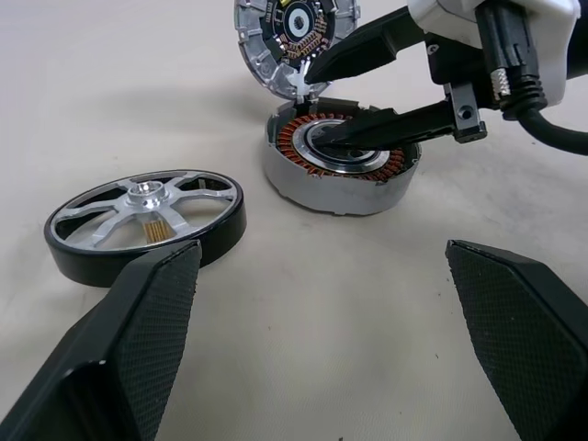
What's the distance from my viewpoint to the surface at [516, 381]?
1) 15.3 centimetres 2) 3.4 centimetres 3) 7.2 centimetres 4) 32.5 centimetres
3
What distance is the surface at [64, 210] from the camera at?
1) 15.6 centimetres 2) 27.9 centimetres
1
I'm trying to figure out if the surface at [482, 264] or the surface at [254, 353] is closer to the camera. Which?
1) the surface at [254, 353] 2) the surface at [482, 264]
2
From where this photo was taken, how far away is the surface at [383, 395]?
1) 8.2 centimetres 2) 12.9 centimetres
2
Which one's nearer, the surface at [300, 16] or the surface at [382, 347]?
1) the surface at [300, 16] 2) the surface at [382, 347]
2
Work out how far the surface at [300, 16] is from the surface at [516, 381].
1) 13.9 centimetres 2) 8.6 centimetres 3) 22.5 centimetres
3
